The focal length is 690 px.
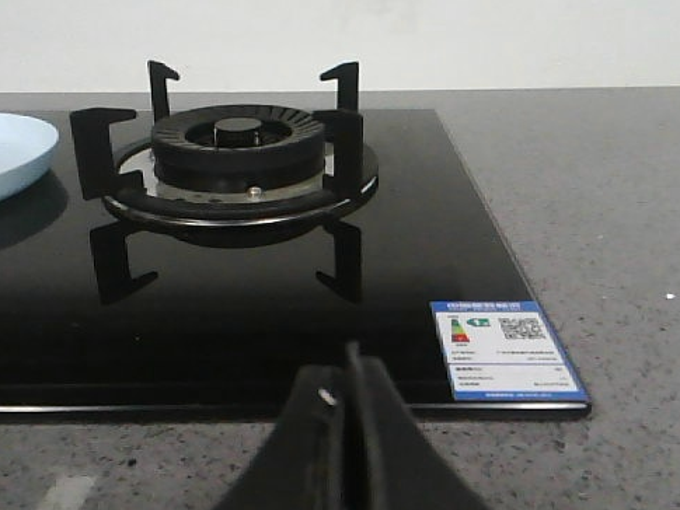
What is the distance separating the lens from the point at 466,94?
0.687m

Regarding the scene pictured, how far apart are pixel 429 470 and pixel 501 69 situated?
0.673 metres

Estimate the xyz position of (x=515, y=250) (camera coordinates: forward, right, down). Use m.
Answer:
(0.366, 0.092, -0.003)

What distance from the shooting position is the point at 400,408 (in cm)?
9.7

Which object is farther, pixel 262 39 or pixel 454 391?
pixel 262 39

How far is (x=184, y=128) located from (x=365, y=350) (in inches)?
9.46

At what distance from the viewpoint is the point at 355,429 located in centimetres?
9.2

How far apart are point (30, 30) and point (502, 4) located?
0.465 meters

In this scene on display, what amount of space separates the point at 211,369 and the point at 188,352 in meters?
0.015

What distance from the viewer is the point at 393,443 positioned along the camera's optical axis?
0.087 metres

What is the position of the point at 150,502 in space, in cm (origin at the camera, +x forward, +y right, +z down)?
(21.0, -5.7, 7.4)

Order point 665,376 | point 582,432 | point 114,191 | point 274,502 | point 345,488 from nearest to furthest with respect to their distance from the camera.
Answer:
point 274,502
point 345,488
point 582,432
point 665,376
point 114,191

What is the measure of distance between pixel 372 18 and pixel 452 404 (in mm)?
519

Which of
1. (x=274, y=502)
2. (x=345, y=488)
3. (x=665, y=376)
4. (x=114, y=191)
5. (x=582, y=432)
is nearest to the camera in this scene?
(x=274, y=502)

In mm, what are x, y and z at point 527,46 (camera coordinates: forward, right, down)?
(691, 188, -209)

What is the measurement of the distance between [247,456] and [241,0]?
542 millimetres

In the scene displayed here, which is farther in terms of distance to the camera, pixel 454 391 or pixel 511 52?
pixel 511 52

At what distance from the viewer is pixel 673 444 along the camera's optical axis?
9.18 inches

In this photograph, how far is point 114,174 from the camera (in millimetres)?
387

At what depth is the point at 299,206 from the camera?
1.249ft

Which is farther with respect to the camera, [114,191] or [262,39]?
[262,39]

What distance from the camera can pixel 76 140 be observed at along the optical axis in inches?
14.46

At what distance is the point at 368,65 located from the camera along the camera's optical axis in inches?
27.39
